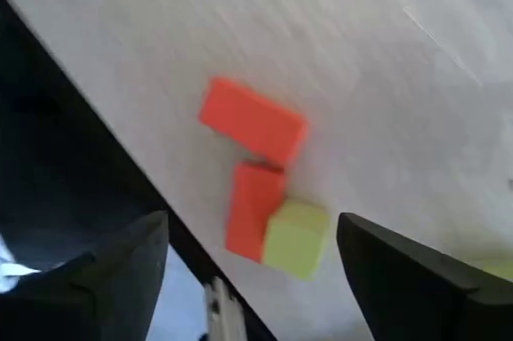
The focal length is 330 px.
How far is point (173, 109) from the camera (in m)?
0.231
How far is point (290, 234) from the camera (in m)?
0.181
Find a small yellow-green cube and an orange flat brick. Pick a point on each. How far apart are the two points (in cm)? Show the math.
Small yellow-green cube: pixel (295, 239), depth ~ 18.0 cm
Orange flat brick: pixel (252, 121), depth ~ 18.9 cm
Difference across the image ~ 7.0 cm
Depth difference = 18.9 - 18.0 = 0.9 cm
Distance = sqrt(difference across the image**2 + depth difference**2) = sqrt(7.0**2 + 0.9**2) = 7.1 cm
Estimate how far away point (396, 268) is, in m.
0.078
